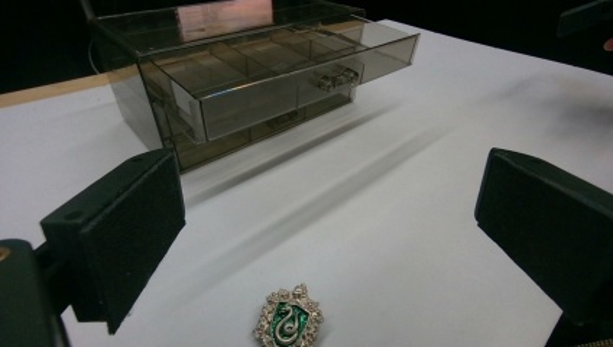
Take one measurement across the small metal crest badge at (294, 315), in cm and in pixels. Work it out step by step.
Actual size ~ 3.4 cm
Opposite edges: (260, 315), (321, 315)
Size in pixels = 321 - 260 = 61 px
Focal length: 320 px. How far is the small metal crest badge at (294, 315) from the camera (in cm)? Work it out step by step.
Distance = focal length * actual size / size in pixels = 320 * 3.4 / 61 = 17.8 cm
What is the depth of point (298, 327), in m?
0.169
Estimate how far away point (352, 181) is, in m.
0.278
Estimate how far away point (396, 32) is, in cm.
30.1
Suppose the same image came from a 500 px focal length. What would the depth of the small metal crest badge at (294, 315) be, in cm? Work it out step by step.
Distance = focal length * actual size / size in pixels = 500 * 3.4 / 61 = 27.9 cm
